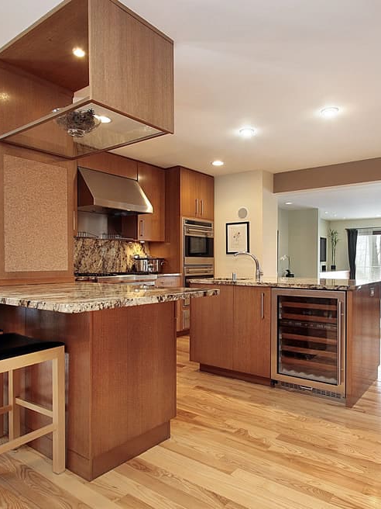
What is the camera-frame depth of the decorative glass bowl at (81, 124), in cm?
237.5
